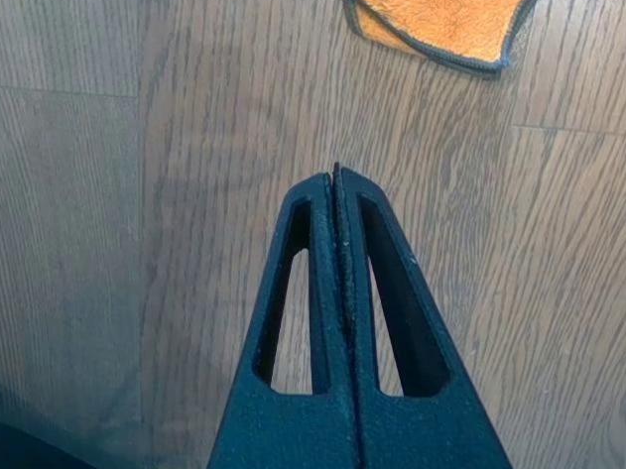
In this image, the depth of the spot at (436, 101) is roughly 43 centimetres.
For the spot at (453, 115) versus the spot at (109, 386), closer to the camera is the spot at (453, 115).
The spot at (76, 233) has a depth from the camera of 47 centimetres.
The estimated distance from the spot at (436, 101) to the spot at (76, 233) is 28 centimetres.
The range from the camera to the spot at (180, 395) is 53 centimetres.
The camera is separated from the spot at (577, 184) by 45 centimetres.
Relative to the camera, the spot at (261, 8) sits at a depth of 41 centimetres.
